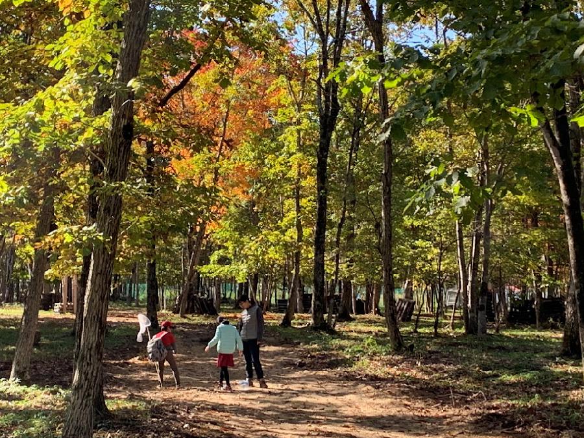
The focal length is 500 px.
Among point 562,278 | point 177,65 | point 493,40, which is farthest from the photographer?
point 562,278

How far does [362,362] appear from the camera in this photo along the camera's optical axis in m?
12.5

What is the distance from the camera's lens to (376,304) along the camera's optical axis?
34250 millimetres

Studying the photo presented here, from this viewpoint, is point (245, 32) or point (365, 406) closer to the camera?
point (245, 32)

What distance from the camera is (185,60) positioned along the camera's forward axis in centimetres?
652

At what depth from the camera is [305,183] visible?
848 inches

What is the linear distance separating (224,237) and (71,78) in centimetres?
1871

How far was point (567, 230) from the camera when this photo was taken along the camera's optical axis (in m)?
7.87

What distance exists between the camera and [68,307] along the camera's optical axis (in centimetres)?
3178

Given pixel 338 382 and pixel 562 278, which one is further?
pixel 562 278

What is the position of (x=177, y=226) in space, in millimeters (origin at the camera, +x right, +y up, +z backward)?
(-1611, -110, -7012)

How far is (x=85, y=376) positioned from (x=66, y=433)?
584mm

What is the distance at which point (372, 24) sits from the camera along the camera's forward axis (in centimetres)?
1333

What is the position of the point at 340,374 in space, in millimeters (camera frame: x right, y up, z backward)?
(1136, -3597, -11562)

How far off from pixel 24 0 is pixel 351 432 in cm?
682

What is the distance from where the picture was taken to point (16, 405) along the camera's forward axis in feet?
24.5

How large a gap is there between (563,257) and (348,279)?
409 inches

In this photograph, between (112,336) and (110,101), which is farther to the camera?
(112,336)

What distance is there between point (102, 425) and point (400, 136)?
5.09 meters

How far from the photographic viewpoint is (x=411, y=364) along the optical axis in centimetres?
1193

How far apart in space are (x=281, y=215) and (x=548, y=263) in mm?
13897

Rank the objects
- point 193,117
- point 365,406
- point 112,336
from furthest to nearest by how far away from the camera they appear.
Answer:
point 193,117 → point 112,336 → point 365,406

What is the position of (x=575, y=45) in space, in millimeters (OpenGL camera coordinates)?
(1821, 1114, -3205)
